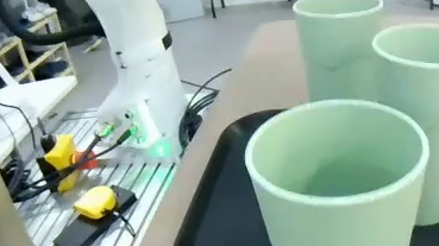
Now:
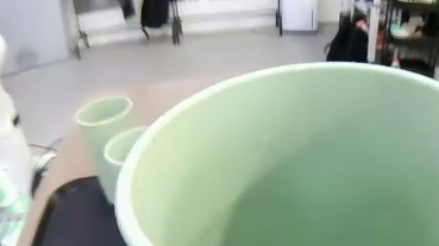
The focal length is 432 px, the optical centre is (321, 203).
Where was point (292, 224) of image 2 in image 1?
out of view
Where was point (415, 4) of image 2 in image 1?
out of view
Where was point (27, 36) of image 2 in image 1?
out of view
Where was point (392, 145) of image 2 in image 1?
out of view
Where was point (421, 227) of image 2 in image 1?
out of view
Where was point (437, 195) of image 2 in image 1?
out of view
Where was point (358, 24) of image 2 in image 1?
out of view
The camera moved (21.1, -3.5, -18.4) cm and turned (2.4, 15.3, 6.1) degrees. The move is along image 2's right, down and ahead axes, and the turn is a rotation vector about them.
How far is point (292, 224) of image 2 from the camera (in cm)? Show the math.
In image 1: out of view, so can't triangulate
Depth: about 13.4 cm
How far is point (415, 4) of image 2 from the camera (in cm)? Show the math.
In image 1: out of view, so can't triangulate
Depth: about 268.3 cm
